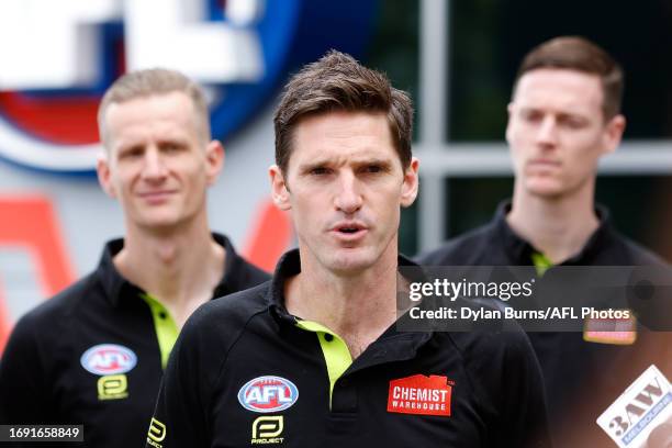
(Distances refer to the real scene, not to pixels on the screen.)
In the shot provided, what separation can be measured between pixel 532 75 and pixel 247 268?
1.93 meters

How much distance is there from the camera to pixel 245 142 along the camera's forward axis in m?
14.9

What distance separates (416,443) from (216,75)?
8.79 meters

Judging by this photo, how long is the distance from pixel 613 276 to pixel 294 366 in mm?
3271

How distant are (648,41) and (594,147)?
5.02m

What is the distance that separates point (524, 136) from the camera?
9672mm

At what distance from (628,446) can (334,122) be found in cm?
132

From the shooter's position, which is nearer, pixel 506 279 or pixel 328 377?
pixel 328 377

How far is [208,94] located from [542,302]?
6.25 m

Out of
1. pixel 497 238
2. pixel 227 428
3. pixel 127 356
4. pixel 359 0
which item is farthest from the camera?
pixel 359 0

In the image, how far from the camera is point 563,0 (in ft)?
48.2

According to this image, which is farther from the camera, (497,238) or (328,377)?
(497,238)

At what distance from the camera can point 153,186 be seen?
8.50 meters

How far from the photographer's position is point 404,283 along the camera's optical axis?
6.46 m

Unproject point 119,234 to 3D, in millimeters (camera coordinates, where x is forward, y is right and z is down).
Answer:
(15391, -1378, 66)

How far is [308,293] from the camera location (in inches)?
249

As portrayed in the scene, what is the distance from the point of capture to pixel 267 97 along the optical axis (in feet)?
48.0

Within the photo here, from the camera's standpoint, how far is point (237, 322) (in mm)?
6273

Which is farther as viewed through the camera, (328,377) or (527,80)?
(527,80)

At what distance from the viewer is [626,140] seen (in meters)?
14.7

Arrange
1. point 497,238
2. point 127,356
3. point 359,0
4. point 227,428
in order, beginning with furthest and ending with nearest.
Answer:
point 359,0, point 497,238, point 127,356, point 227,428

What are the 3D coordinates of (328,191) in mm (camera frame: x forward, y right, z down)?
(6066, -18, -81)

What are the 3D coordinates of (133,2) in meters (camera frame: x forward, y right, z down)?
(14.57, -1.22, -1.33)
